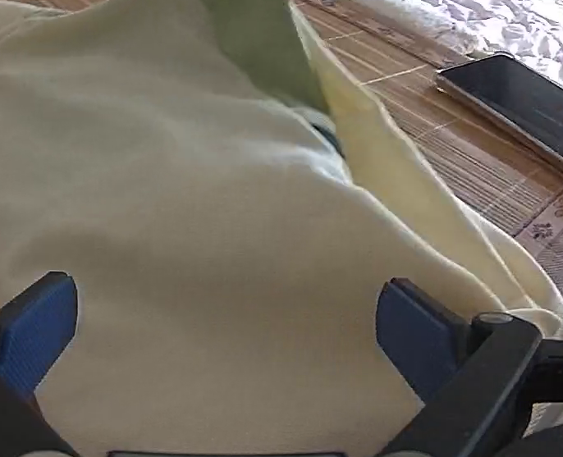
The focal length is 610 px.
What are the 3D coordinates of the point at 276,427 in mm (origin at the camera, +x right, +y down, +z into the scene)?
(-1, 57, 169)

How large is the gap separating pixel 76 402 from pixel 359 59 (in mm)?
319

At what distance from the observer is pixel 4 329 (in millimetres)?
99

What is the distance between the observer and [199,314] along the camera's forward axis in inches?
7.18

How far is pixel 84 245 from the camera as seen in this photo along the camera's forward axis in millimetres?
188

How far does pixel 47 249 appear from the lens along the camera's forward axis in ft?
0.620

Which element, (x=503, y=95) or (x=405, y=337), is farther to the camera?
(x=503, y=95)

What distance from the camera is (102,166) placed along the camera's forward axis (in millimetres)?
204

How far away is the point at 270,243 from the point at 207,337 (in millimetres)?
34

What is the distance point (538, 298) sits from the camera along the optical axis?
0.654 ft

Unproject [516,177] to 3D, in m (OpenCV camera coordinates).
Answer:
(0.128, -0.025, 0.317)

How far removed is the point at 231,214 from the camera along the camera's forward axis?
18.4 centimetres

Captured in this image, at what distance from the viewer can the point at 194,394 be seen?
174 mm

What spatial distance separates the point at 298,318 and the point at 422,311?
0.066 metres

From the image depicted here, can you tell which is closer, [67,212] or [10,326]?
[10,326]

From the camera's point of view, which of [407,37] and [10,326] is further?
[407,37]

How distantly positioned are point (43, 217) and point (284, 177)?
0.268 ft

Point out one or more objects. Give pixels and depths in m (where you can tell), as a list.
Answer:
- phone (560,128): 0.346 m
- cream garment (166,161)
